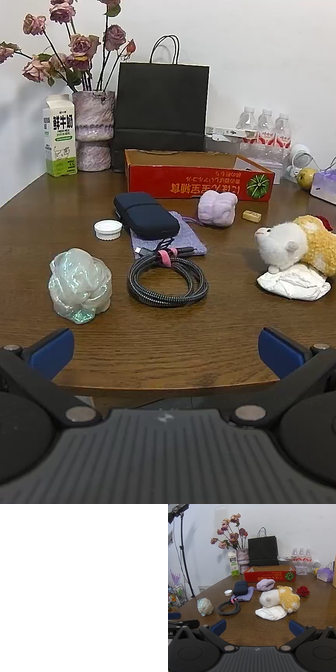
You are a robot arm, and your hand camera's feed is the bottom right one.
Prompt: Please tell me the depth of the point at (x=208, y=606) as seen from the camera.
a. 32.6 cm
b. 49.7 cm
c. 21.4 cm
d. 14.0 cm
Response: a.

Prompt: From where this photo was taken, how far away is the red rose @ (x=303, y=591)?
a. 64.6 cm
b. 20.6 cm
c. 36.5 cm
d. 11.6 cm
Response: c.

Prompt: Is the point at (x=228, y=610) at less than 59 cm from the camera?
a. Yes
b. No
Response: a.

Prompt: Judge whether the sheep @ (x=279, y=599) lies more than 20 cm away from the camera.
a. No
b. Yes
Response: b.

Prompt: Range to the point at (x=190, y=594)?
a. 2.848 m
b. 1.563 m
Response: b.

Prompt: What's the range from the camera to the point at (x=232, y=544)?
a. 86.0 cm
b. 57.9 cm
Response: a.

